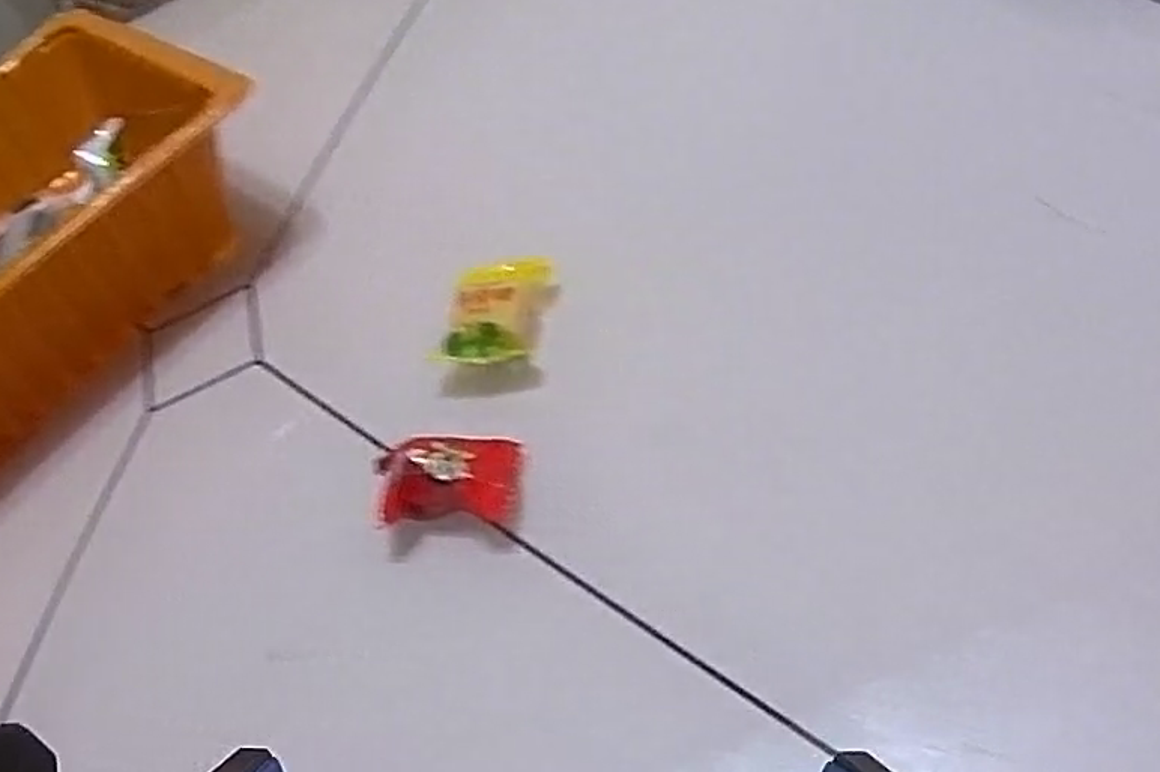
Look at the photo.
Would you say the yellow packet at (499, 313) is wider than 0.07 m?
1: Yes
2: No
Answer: 2: No
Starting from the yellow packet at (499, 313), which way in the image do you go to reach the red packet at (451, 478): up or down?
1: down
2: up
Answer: 1: down
